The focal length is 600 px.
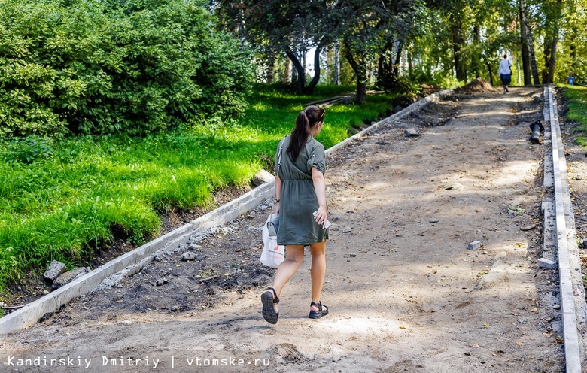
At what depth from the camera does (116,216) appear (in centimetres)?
732

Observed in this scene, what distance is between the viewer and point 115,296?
20.3 feet

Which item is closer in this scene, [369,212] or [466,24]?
[369,212]

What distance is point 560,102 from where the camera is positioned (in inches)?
859

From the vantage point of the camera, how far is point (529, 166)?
1141cm

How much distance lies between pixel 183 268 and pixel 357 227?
8.89 feet

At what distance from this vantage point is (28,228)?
6.58m

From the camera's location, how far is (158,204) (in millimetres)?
8344

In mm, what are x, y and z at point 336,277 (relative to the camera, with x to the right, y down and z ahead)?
(472, 1007, 6676)

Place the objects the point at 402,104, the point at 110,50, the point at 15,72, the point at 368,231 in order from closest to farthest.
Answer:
the point at 368,231 < the point at 15,72 < the point at 110,50 < the point at 402,104

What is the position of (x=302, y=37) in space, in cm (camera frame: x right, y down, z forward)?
(27, -427, 1727)

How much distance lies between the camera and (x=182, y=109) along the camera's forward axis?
13367 millimetres

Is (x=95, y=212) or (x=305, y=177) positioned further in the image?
(x=95, y=212)

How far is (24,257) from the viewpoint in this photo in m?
6.19

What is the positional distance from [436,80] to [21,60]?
23219 millimetres

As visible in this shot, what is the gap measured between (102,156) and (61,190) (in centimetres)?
208

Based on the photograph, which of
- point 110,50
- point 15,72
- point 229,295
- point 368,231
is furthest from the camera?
point 110,50

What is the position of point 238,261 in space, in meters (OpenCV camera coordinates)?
(-0.67, 0.93, 7.43)

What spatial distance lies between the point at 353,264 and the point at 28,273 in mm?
3546

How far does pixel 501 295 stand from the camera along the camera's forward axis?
5531 mm

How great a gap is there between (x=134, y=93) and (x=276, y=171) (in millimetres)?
7876

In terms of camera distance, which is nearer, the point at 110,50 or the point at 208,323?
the point at 208,323

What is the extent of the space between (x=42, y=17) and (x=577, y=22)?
3061 centimetres
